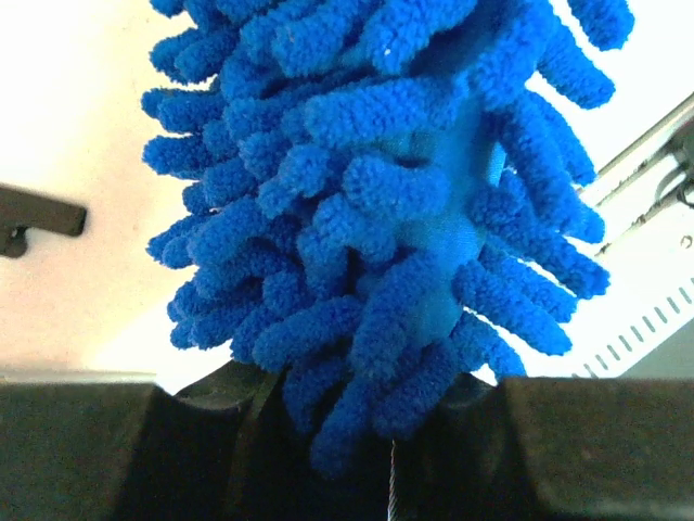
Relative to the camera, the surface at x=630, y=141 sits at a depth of 29.1 centimetres.
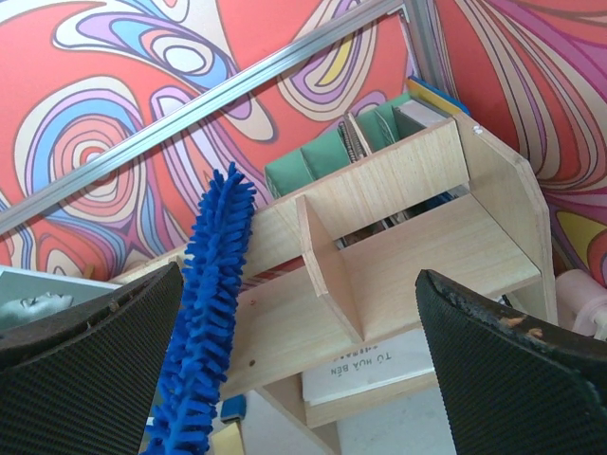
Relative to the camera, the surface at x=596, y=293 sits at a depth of 49.9 centimetres.
